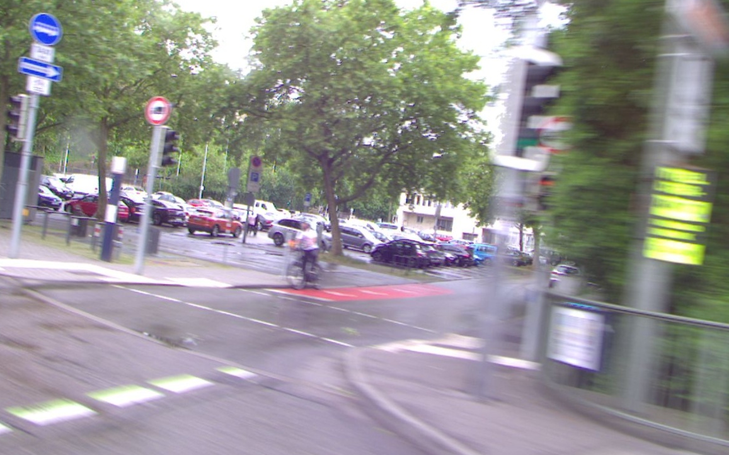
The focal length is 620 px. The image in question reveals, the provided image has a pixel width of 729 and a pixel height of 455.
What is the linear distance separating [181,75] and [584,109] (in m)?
25.6

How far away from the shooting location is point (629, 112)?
310 inches

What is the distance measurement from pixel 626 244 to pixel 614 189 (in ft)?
2.14

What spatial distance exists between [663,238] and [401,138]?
2784 centimetres

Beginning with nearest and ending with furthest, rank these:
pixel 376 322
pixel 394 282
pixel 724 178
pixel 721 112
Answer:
pixel 721 112
pixel 724 178
pixel 376 322
pixel 394 282

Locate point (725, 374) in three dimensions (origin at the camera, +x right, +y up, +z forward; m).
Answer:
(3.25, -1.28, 5.79)

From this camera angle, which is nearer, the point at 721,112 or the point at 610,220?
the point at 721,112

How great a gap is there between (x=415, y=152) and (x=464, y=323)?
18.5 metres

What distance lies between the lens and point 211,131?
1117 inches

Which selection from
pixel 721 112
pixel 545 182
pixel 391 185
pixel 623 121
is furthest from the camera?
pixel 391 185

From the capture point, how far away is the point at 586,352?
18.0ft

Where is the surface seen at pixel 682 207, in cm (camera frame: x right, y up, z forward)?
(293, 18, 591)

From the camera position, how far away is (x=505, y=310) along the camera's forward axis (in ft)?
19.8

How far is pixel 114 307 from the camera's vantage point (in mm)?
8989

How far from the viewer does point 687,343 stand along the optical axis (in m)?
6.20

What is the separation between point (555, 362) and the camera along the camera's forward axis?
6.19 metres

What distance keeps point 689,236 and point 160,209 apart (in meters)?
37.3

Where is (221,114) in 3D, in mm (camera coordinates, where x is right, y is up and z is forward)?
(-6968, 5264, 29808)

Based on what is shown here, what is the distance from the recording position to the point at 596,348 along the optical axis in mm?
5438

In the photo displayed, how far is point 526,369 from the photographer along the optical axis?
28.2ft

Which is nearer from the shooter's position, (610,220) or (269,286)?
(610,220)

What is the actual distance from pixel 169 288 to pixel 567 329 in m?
8.82
